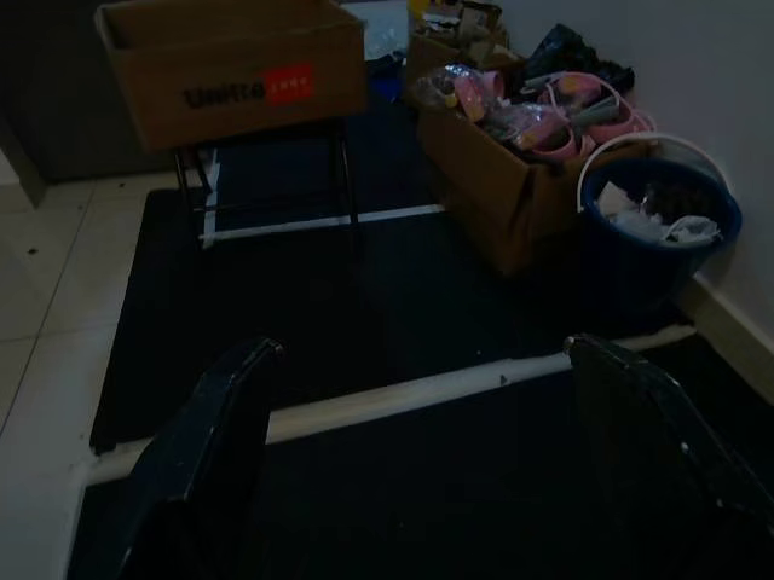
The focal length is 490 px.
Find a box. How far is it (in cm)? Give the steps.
Location: (173, 65)
Edge pixels: (119, 79), (362, 35)
Apparent size = √((362 − 119)² + (79 − 35)²) = 247 px
Real size ≈ 42.5 cm
Distance from the camera = focal length × real size ÷ apparent size = 490 × 42.5 ÷ 247 = 84.3 cm
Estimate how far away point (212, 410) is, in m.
0.076
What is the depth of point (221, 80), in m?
0.856
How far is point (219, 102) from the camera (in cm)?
87.7
